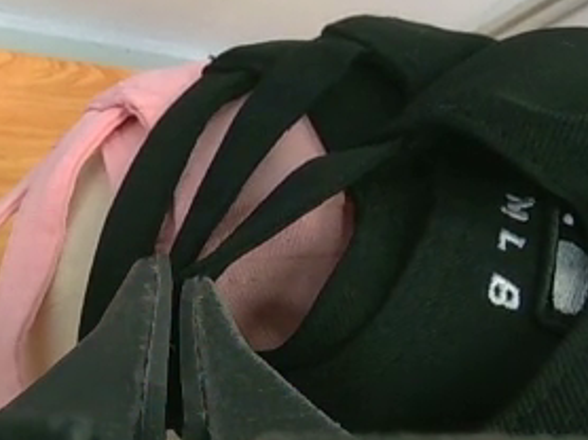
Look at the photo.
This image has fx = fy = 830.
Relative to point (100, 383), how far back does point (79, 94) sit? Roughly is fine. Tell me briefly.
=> The extra depth of point (79, 94) over point (100, 383) is 609 mm.
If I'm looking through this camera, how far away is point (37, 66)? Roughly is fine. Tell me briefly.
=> From the lens, point (37, 66) is about 677 mm away.
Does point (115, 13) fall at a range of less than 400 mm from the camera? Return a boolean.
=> false
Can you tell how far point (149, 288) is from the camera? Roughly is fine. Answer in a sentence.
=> Seen from the camera, point (149, 288) lies at a depth of 129 mm.
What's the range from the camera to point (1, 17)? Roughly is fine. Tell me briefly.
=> The z-distance from the camera to point (1, 17) is 662 mm.
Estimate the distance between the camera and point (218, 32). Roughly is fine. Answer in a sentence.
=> From the look of it, point (218, 32) is 794 mm from the camera.
